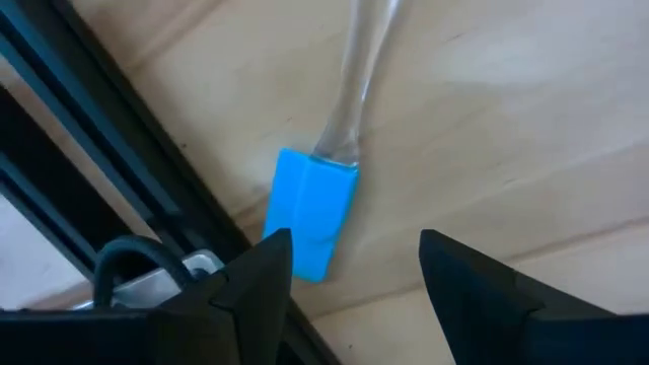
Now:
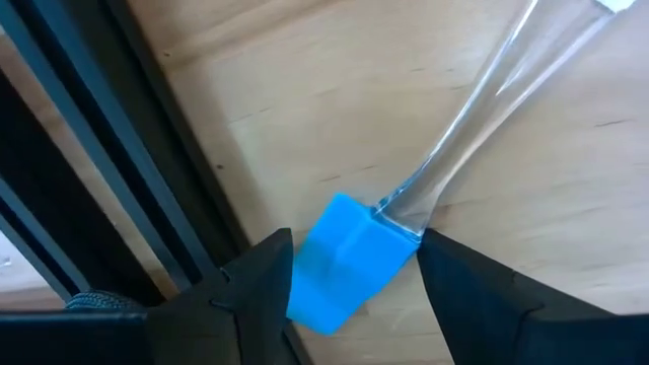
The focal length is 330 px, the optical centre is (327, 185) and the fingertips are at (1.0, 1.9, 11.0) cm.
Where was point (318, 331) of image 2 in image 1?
[303, 276]
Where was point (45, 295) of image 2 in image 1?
[84, 290]
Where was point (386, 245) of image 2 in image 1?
[331, 181]
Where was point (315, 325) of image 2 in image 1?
[299, 272]
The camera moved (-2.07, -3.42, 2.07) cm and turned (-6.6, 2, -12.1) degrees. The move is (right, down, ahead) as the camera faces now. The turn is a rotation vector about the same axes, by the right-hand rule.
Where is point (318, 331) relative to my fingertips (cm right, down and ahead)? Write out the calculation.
Match in image 1: (303, 276)
Lens distortion: small
With the camera's turn undone = (303, 276) rotated by (6.6, -2, 12.1) degrees = (278, 229)
Shift in y = 229 - 331 = -102 px
Pixels from centre = 229 - 185 = 44 px
Depth = (focal length * move down - pixels from centre * move ahead) / shift = (330 * (-3.42) - 44 * 2.07) / (-102) = (-1128.6 - 91.08) / (-102) = -1219.68 / (-102) = 12.0 cm
Right of the camera = (x - centre x) * depth / focal length = (318 - 327) * 12.0 / 330 = -0.3 cm
Down from the camera = (y - centre y) * depth / focal length = (331 - 185) * 12.0 / 330 = 5.3 cm
From the fingertips = (right, down, depth) - fingertips = (-0.3, 5.3, 12.0) - (1.0, 1.9, 11.0) = (-1.3, 3.4, 1.0) cm
Between the fingers? no
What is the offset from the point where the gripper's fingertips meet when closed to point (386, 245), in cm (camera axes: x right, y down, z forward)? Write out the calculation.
Match in image 1: (331, 181)
Lens distortion: small
With the camera's turn undone = (331, 181) rotated by (6.6, -2, 12.1) degrees = (324, 143)
Shift in y = 143 - 245 = -102 px
Pixels from centre = 143 - 185 = -42 px
Depth = (focal length * move down - pixels from centre * move ahead) / shift = (330 * (-3.42) - (-42) * 2.07) / (-102) = (-1128.6 - (-86.94)) / (-102) = -1041.66 / (-102) = 10.2 cm
Right of the camera = (x - centre x) * depth / focal length = (386 - 327) * 10.2 / 330 = 1.8 cm
Down from the camera = (y - centre y) * depth / focal length = (245 - 185) * 10.2 / 330 = 1.9 cm
From the fingertips = (right, down, depth) - fingertips = (1.8, 1.9, 10.2) - (1.0, 1.9, 11.0) = (0.8, 0.0, -0.8) cm
Between the fingers? yes
